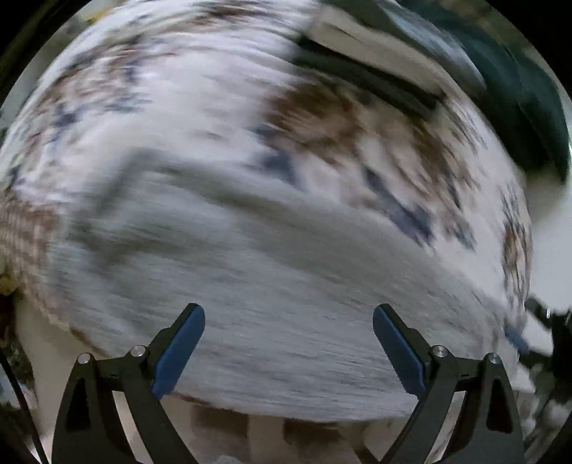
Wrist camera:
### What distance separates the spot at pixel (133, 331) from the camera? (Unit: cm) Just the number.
14.1

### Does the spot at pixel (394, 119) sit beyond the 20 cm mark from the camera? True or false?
true

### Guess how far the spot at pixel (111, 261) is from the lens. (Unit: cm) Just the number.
14.6

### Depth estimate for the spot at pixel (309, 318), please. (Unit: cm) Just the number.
19.0

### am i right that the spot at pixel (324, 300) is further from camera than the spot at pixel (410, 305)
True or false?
false

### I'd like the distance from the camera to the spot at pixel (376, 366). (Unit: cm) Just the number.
20.0

